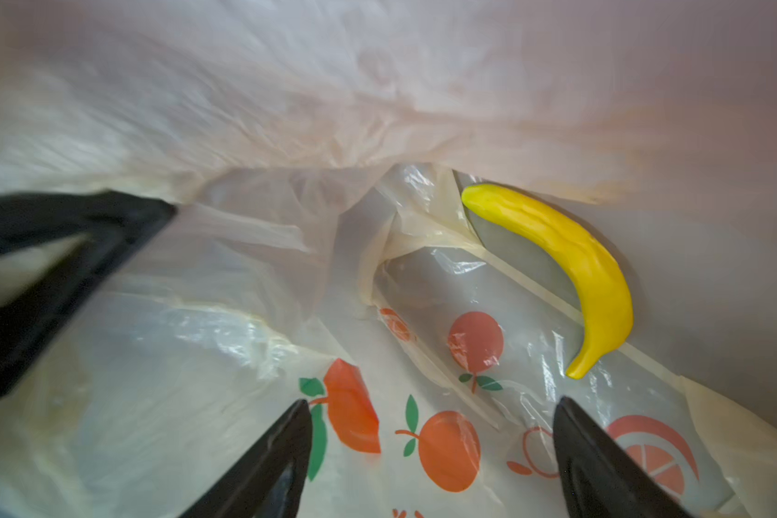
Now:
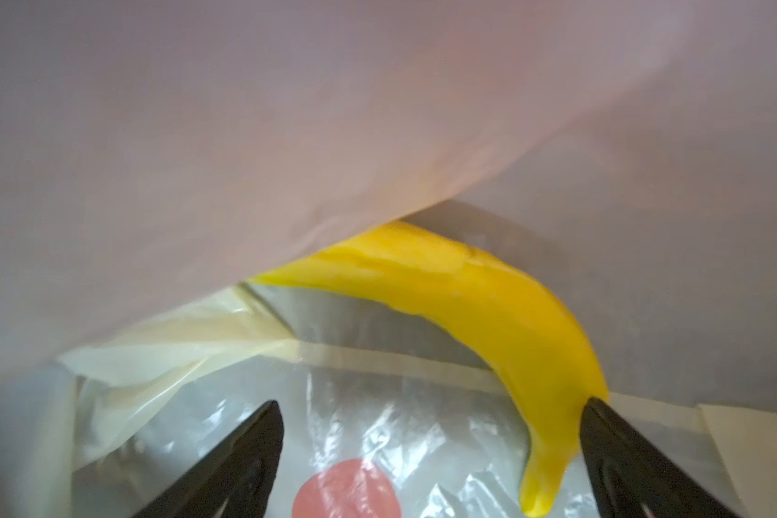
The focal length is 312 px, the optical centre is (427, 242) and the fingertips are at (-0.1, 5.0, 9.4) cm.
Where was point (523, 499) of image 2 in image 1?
[569, 368]
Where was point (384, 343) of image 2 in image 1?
[523, 268]
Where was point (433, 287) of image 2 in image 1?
[568, 246]
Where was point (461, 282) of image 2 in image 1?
[581, 250]
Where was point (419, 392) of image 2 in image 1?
[533, 300]
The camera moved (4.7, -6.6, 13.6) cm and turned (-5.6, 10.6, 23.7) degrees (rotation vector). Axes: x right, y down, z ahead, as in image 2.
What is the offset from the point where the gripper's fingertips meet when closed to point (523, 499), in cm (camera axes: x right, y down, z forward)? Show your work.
Match in image 1: (569, 368)
Lens distortion: small
With the camera's turn undone = (569, 368) rotated by (5.6, -10.6, -23.7) degrees = (531, 278)
Parallax in y = 278 - 499 = -221 px
Pixels from centre = 278 - 242 = 36 px
Depth = (focal length × move down - pixels from centre × move ahead) / parallax = (312 × (-6.6) - 36 × 13.6) / (-221) = (-2059.2 - 489.6) / (-221) = -2548.8 / (-221) = 11.5 cm
Right of the camera ≈ 3.5 cm
Down from the camera ≈ 8.9 cm
From the fingertips = (right, down, depth) - fingertips = (3.5, 8.9, 11.5) - (-0.1, 5.0, 9.4) = (3.6, 3.9, 2.1) cm
Between the fingers? no
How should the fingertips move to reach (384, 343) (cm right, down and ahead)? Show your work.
Match in image 1: (523, 268)
Lens distortion: small
With the camera's turn undone = (523, 268) rotated by (5.6, -10.6, -23.7) degrees = (460, 210)
Parallax in y = 210 - 343 = -133 px
Pixels from centre = 210 - 242 = -32 px
Depth = (focal length × move down - pixels from centre × move ahead) / parallax = (312 × (-6.6) - (-32) × 13.6) / (-133) = (-2059.2 - (-435.2)) / (-133) = -1624 / (-133) = 12.2 cm
Right of the camera ≈ -1.7 cm
Down from the camera ≈ 3.7 cm
From the fingertips = (right, down, depth) - fingertips = (-1.7, 3.7, 12.2) - (-0.1, 5.0, 9.4) = (-1.6, -1.3, 2.8) cm
Between the fingers? no
